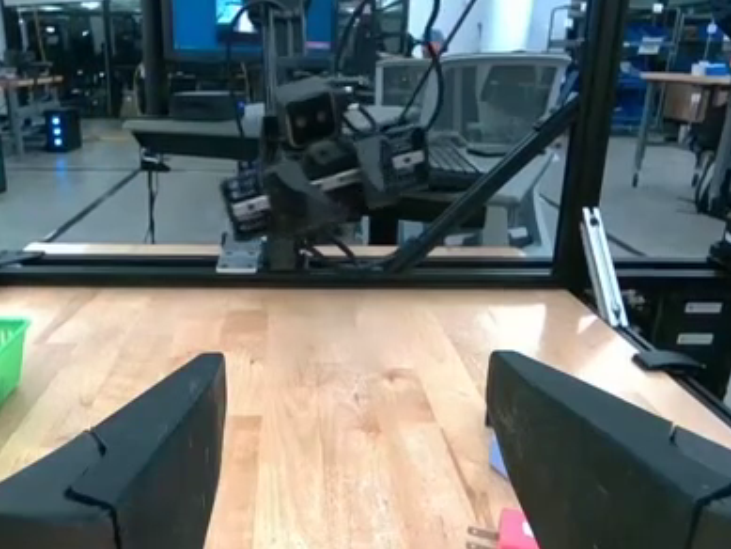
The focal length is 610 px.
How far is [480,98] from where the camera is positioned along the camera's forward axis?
68.10 inches

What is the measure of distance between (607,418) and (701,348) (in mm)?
867

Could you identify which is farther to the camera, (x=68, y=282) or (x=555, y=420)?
(x=68, y=282)

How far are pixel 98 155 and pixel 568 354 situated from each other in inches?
208.99

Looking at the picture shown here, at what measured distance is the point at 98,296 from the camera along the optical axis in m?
0.703

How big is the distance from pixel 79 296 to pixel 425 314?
16.13 inches

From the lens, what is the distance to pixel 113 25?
4981mm

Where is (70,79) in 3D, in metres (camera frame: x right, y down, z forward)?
(-2.563, -1.691, 5.002)

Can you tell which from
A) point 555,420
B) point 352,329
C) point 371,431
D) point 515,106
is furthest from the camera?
point 515,106

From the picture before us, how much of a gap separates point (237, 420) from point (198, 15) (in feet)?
2.952

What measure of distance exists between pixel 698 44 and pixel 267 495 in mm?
5410

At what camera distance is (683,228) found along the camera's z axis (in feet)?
12.567

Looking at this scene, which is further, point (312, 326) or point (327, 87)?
point (312, 326)

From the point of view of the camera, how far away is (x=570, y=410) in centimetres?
8.3

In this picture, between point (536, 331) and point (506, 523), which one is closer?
point (506, 523)

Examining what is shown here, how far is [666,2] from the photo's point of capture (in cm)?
478.6

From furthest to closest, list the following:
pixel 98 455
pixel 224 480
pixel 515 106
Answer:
pixel 515 106 > pixel 224 480 > pixel 98 455

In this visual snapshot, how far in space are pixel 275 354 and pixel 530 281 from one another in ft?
1.195

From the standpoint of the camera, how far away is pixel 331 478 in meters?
0.423

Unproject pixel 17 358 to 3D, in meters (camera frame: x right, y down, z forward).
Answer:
(-0.297, 0.072, 0.489)

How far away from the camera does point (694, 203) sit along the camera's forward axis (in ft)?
14.674

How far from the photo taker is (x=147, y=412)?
78mm

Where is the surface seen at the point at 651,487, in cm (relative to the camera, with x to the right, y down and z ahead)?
(3.0, 2.3, 6.8)
